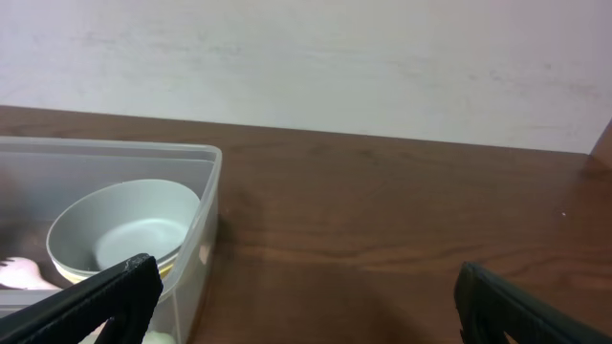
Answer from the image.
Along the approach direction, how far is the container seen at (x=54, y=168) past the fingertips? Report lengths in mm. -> 216 millimeters
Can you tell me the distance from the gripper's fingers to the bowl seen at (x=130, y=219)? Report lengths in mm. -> 274 millimeters
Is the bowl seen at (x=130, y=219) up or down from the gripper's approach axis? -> down
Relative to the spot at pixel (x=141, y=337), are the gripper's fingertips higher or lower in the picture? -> higher
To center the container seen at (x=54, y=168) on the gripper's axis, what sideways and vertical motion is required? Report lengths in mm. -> left by 260 millimeters, down by 59 millimeters
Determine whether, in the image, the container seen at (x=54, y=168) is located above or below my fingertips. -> above
